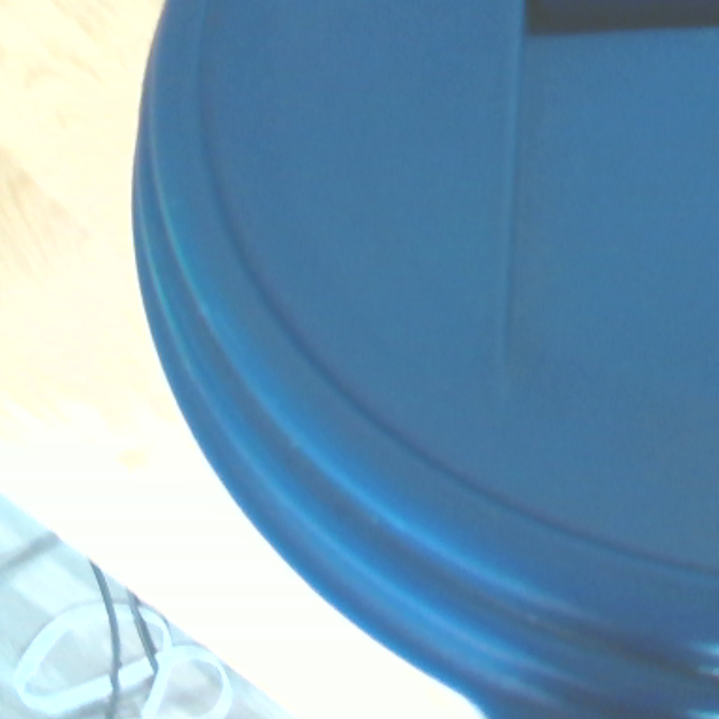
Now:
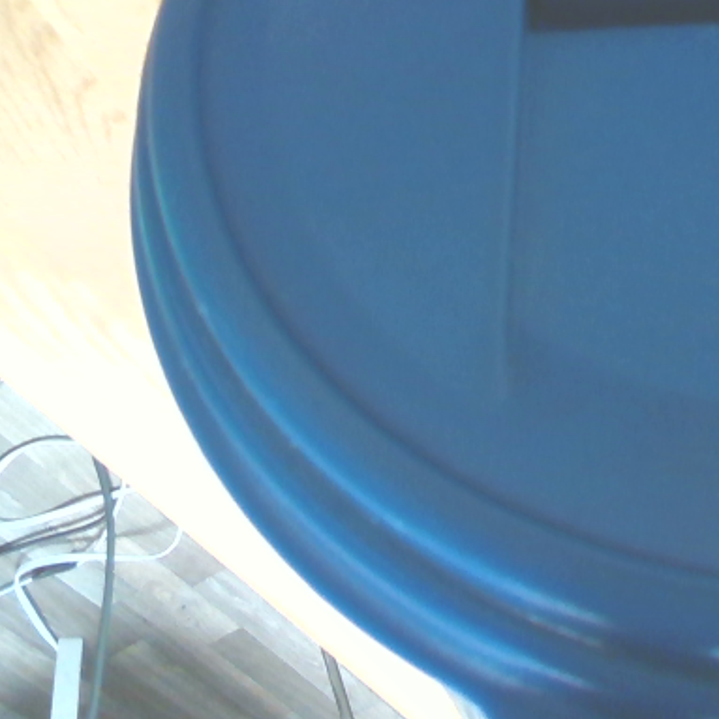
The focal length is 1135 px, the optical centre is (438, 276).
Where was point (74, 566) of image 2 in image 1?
out of view
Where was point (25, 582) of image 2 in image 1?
out of view
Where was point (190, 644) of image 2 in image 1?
out of view
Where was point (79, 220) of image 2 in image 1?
[3, 290]
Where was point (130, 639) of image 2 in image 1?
out of view
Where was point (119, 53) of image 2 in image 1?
[17, 123]
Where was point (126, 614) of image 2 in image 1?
out of view
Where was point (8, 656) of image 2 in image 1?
out of view
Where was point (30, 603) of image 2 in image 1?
out of view
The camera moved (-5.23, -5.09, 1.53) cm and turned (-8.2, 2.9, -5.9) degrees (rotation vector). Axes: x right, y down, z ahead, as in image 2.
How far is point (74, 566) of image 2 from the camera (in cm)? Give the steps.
Match in image 1: out of view, so can't triangulate
Depth by eye: about 159.9 cm
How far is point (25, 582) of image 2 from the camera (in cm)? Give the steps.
Match in image 1: out of view, so can't triangulate
Depth by eye: about 159.3 cm
